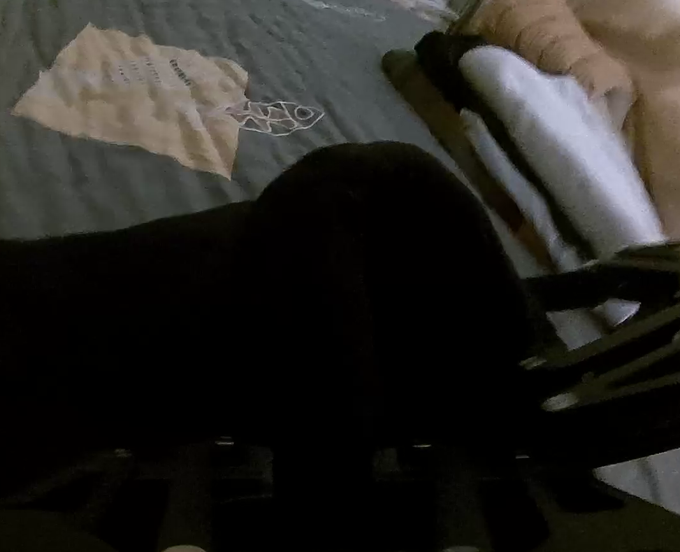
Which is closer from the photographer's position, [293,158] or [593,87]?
[293,158]

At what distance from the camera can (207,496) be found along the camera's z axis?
0.238ft

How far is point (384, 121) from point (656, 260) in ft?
1.176

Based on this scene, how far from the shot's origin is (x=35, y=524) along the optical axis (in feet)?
0.184

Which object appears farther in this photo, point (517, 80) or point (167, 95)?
point (517, 80)

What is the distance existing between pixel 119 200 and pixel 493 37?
48.38 inches

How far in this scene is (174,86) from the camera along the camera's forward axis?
1.243 feet

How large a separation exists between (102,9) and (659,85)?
1332mm

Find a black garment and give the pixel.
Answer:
(248,318)

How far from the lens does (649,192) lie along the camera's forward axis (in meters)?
1.155

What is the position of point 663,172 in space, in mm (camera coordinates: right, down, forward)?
(911, -307, 1091)

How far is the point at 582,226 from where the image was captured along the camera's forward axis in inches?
16.20

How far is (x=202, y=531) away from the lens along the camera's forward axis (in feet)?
0.201

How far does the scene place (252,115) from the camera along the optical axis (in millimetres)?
393

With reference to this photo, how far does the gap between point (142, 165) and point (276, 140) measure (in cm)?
12.0

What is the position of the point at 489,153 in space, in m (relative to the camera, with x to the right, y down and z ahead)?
(0.160, -0.133, 0.480)

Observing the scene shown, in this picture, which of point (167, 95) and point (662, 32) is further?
point (662, 32)

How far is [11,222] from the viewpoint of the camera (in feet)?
0.760
